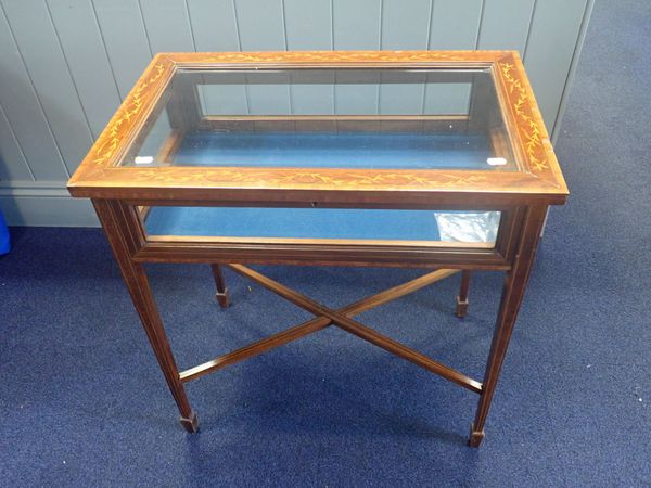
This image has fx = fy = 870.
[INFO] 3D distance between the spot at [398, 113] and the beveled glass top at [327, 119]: 0.1 meters
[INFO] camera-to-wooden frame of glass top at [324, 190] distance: 1.0 meters
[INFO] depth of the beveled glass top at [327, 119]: 1.2 meters
